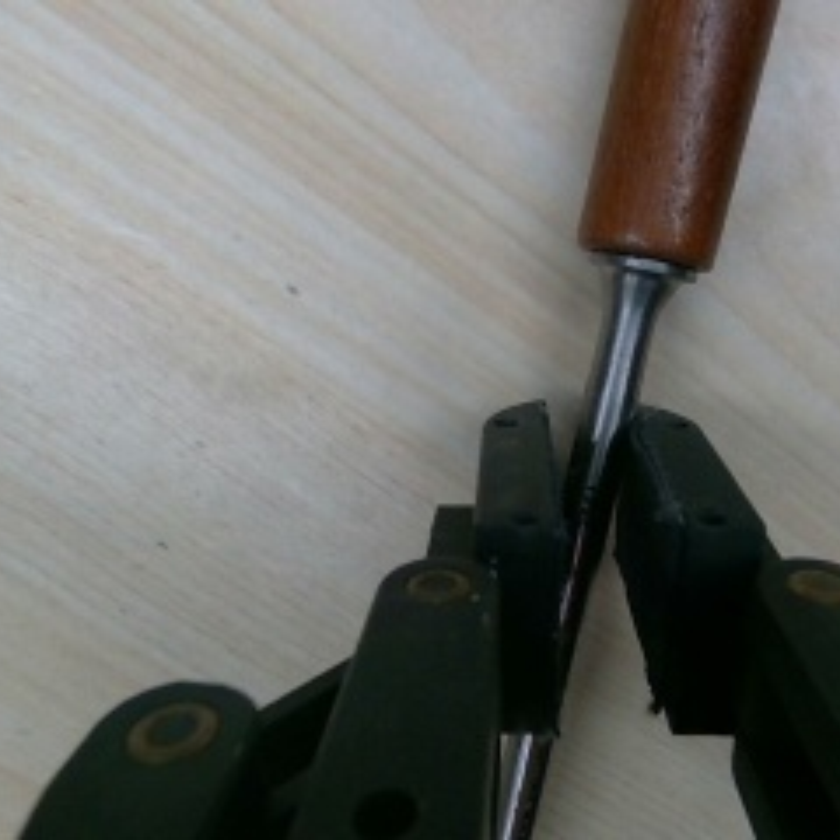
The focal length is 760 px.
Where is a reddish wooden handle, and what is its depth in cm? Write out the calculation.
Location: (691, 61)
Edge pixels: (605, 106), (745, 140)
Span in the image = √((745 - 605)² + (140 - 106)²) = 144 px
True span ≈ 1.5 cm
Distance from the camera = focal length · true span / span in the image = 760 · 1.5 / 144 = 7.9 cm
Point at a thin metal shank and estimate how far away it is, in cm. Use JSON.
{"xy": [645, 278], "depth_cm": 8.3}
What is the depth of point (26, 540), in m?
0.114
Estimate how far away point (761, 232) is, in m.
0.109
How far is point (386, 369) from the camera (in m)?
0.111
